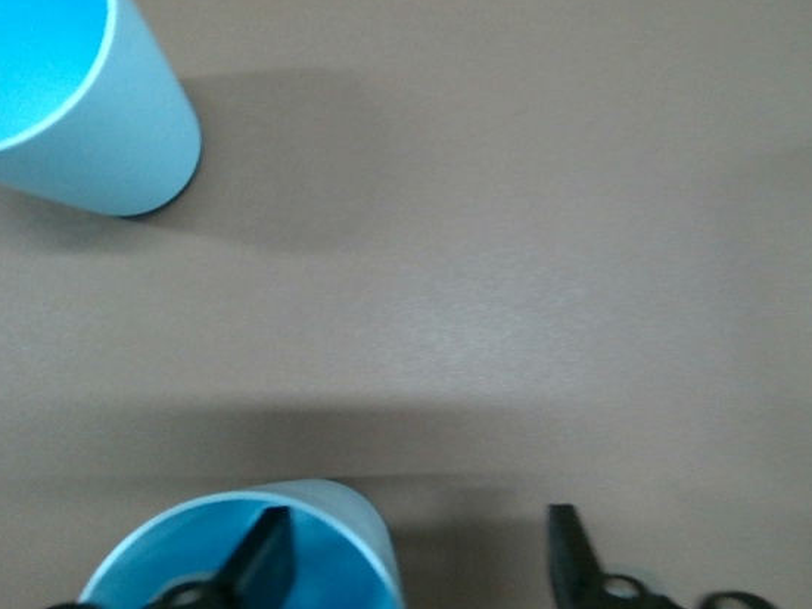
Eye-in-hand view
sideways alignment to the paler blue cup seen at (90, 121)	9 centimetres to the left.
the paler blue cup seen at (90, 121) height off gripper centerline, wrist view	11 centimetres up.
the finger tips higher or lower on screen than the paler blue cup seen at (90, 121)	Lower.
